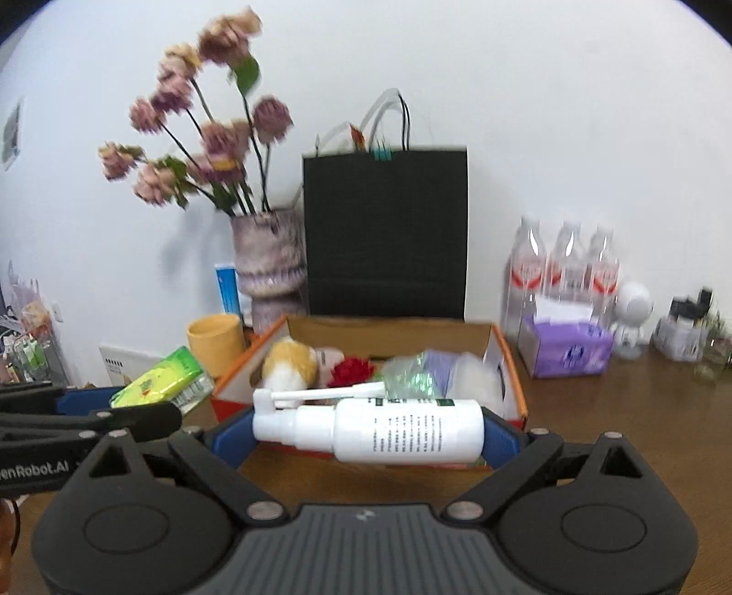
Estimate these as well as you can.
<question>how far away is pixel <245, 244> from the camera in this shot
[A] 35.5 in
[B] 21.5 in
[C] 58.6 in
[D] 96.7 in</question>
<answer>B</answer>
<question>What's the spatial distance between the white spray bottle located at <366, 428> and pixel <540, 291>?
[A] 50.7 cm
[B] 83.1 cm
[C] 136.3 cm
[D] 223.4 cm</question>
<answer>A</answer>
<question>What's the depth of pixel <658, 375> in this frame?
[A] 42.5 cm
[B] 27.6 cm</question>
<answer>A</answer>
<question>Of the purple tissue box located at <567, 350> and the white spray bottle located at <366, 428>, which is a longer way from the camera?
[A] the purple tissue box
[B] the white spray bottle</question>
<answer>A</answer>
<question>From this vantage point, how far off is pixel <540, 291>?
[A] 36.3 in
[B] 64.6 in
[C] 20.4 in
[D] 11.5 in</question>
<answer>C</answer>
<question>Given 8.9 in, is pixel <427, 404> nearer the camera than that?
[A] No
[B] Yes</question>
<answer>B</answer>
